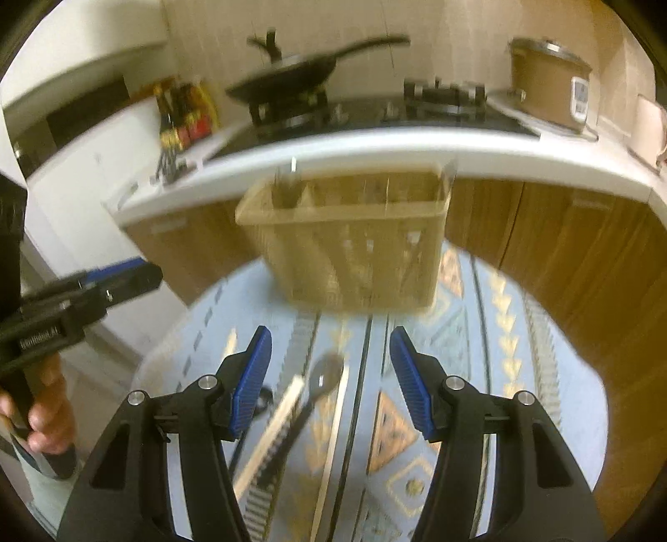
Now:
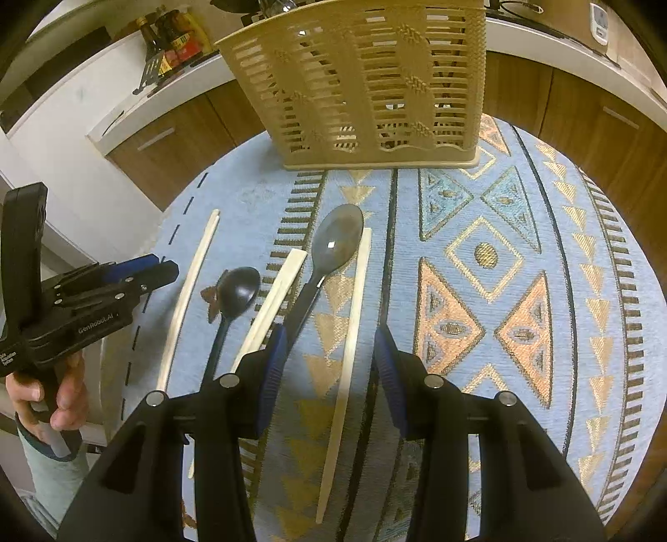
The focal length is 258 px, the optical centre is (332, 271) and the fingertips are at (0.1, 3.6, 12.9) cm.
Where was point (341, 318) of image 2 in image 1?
[326, 427]
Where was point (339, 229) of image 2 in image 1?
[327, 366]
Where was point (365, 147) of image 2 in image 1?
[349, 300]
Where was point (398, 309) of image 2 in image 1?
[363, 422]
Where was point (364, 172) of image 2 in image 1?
[347, 317]
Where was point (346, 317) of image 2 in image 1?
[330, 426]
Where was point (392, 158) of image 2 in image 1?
[369, 305]
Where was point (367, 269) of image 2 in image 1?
[344, 395]
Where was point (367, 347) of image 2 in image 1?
[342, 445]
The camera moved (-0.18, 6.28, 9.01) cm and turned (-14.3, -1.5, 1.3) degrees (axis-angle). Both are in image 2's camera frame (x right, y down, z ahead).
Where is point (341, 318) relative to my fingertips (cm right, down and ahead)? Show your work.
Match in image 1: (326, 427)
Lens distortion: too large to triangulate
Estimated depth ≈ 15.6 cm
Right of the camera = (x - centre x) · depth / focal length = (341 - 332) · 15.6 / 258 = 0.5 cm
Down from the camera = (y - centre y) · depth / focal length = (318 - 271) · 15.6 / 258 = 2.8 cm
From the fingertips = (right, down, depth) - fingertips = (0.5, 2.8, 15.6) - (0.1, 3.6, 12.9) = (0.4, -0.8, 2.7) cm
If I closed now, would that point be between the fingertips? no
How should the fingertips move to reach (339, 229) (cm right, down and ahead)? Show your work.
Match in image 1: (327, 366)
Lens distortion: too large to triangulate
Estimated depth ≈ 17.7 cm
Right of the camera = (x - centre x) · depth / focal length = (339 - 332) · 17.7 / 258 = 0.5 cm
Down from the camera = (y - centre y) · depth / focal length = (229 - 271) · 17.7 / 258 = -2.9 cm
From the fingertips = (right, down, depth) - fingertips = (0.5, -2.9, 17.7) - (0.1, 3.6, 12.9) = (0.4, -6.5, 4.8) cm
If I closed now, would that point be between the fingertips? no
